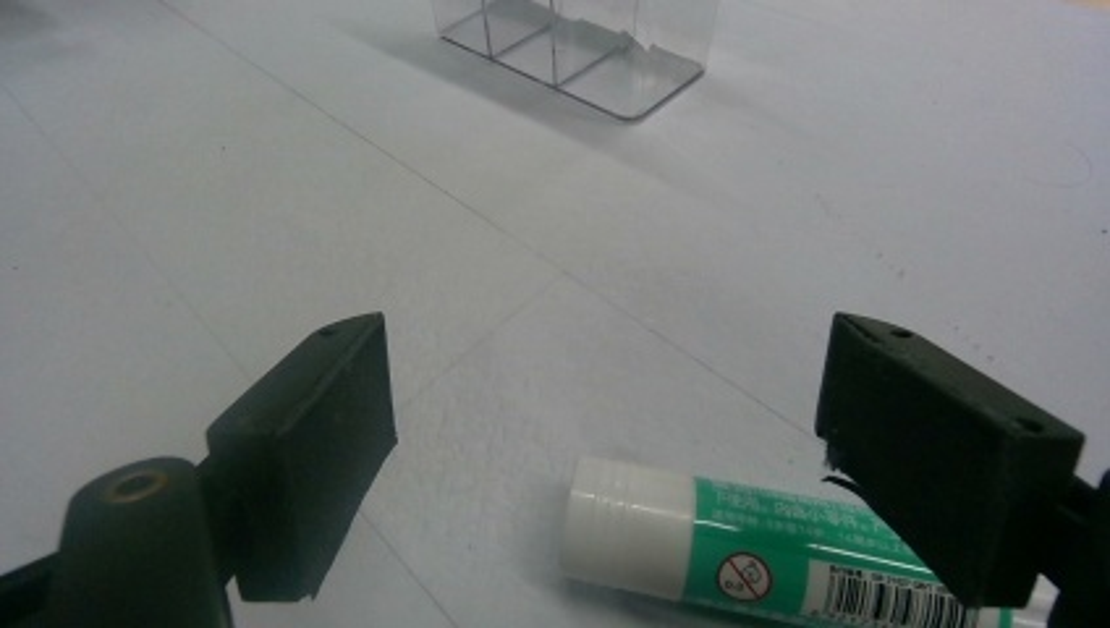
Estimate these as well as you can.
(1) How far should the jaws open to grab the white ribbed cap?
a) 0.026 m b) 0.061 m c) 0.040 m
Solution: a) 0.026 m
